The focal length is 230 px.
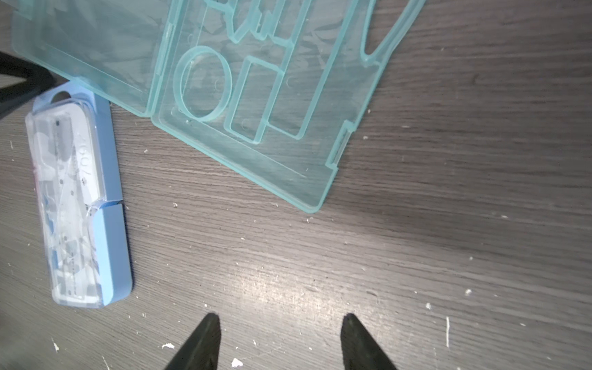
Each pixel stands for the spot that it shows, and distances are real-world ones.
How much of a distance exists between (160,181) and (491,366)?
25.6 centimetres

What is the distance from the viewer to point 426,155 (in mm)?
131

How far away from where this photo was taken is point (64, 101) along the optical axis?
0.20m

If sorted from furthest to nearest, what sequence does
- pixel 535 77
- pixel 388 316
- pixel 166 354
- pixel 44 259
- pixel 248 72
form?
pixel 44 259, pixel 166 354, pixel 248 72, pixel 388 316, pixel 535 77

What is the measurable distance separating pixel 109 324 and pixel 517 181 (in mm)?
369

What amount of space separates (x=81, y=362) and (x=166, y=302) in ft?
0.60

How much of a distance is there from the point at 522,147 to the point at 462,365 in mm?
113

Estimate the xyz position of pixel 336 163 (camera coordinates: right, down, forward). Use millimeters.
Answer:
(25, -13, 147)

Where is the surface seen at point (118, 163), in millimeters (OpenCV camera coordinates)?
(-173, -20, 219)

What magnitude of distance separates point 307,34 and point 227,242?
5.84 inches

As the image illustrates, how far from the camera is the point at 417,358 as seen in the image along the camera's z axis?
0.452 feet

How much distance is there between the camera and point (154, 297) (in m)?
0.21

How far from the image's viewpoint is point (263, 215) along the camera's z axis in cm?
16.8

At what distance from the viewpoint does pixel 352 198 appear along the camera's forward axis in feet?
0.48

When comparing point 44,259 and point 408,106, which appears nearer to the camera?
point 408,106

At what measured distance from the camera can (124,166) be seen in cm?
21.7

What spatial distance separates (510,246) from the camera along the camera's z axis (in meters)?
0.12

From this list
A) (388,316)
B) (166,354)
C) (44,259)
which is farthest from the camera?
(44,259)

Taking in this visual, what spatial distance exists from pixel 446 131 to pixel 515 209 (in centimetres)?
4.8

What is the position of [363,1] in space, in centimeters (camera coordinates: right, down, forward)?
(3.8, -9.7, 13.6)

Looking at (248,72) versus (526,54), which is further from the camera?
(248,72)

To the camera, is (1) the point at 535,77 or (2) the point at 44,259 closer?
(1) the point at 535,77

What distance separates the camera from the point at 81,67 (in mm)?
219
